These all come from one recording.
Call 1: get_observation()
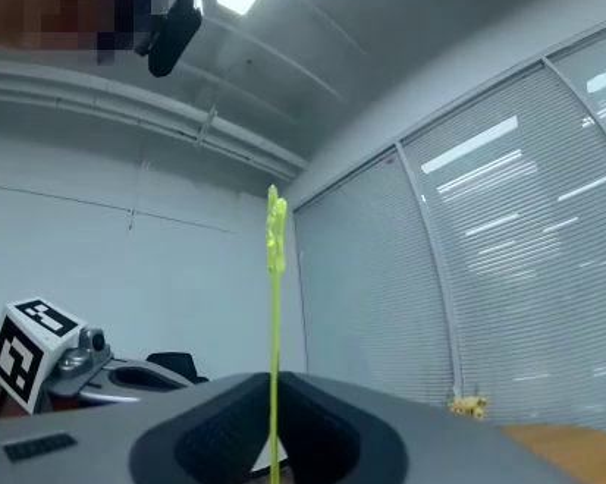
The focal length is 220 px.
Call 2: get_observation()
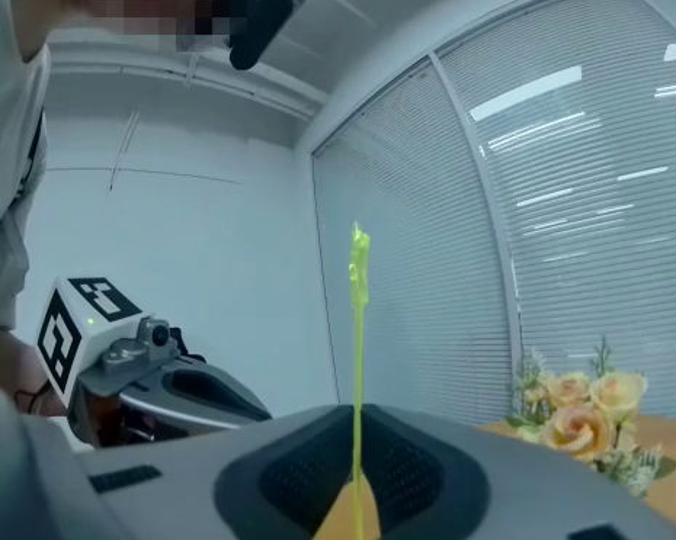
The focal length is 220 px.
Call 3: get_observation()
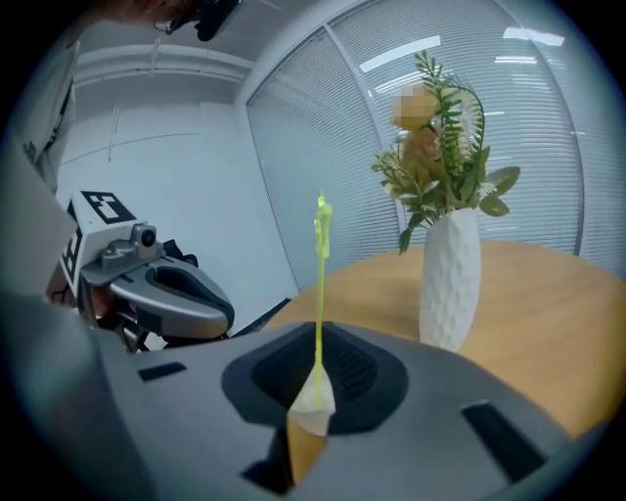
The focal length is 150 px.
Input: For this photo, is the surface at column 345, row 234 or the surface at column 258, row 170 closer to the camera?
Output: Closer: the surface at column 345, row 234
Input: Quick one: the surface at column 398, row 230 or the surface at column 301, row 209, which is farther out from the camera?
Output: The surface at column 301, row 209 is deeper.
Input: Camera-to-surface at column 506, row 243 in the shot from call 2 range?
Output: I'd estimate 0.65 m.
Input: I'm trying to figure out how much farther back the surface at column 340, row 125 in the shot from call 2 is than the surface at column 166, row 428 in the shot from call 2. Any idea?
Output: The surface at column 340, row 125 in the shot from call 2 is 1.26 m farther back.
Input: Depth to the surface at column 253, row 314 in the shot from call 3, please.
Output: Approximately 1.42 m.
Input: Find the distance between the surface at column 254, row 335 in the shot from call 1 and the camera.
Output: Looks like 1.65 m.
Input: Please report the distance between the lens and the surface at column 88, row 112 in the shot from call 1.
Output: Approximately 1.03 m.
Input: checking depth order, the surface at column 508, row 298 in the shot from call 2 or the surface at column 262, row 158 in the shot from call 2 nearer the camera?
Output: The surface at column 508, row 298 in the shot from call 2 is closest.
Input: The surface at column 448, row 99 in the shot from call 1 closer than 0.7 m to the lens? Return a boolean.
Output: False
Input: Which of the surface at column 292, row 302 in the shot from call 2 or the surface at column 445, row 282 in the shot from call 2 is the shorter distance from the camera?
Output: The surface at column 445, row 282 in the shot from call 2 is nearer.
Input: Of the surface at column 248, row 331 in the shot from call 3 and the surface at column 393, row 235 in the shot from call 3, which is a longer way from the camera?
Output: It's the surface at column 248, row 331 in the shot from call 3.
